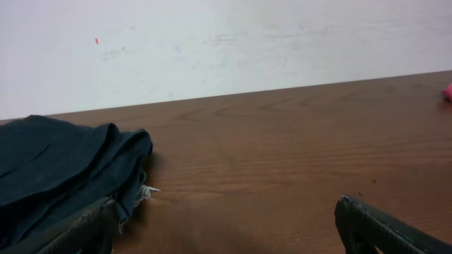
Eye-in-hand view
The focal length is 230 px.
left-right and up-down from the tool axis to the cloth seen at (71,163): left: 17.7 centimetres, down: 7.9 centimetres
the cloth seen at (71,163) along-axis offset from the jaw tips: 14.3 centimetres
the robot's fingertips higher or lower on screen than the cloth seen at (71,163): lower
